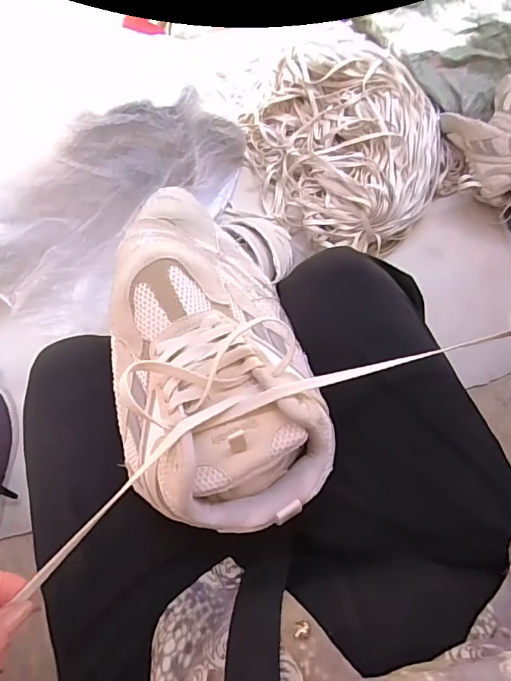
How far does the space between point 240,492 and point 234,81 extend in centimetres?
86.0

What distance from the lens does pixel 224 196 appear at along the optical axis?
0.864 metres

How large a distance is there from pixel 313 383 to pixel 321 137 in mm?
636

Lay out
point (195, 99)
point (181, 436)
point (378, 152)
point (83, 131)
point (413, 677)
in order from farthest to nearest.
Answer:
point (378, 152) → point (195, 99) → point (83, 131) → point (181, 436) → point (413, 677)

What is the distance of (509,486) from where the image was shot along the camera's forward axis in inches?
13.93

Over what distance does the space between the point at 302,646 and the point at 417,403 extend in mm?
178

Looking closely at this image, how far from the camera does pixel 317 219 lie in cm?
79.4

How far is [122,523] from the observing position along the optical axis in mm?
339

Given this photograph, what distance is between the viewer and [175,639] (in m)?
0.303

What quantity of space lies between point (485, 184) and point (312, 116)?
0.313m

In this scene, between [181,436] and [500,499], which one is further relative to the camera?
[500,499]

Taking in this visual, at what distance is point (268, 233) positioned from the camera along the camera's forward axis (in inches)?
29.49

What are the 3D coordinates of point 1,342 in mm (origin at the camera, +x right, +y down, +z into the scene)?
(-406, 3, 774)

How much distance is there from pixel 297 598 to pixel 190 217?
1.044 feet

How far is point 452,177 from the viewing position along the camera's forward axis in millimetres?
853

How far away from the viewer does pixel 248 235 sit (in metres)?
0.751

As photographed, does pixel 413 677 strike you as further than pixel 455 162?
No

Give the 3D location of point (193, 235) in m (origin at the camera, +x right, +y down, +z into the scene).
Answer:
(-0.055, -0.095, 0.436)

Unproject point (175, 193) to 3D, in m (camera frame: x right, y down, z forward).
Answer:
(-0.076, -0.141, 0.464)

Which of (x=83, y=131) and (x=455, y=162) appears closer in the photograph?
(x=83, y=131)

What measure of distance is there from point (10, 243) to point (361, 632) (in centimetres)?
57.2

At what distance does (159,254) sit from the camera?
1.146 feet

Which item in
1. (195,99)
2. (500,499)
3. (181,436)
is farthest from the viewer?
(195,99)
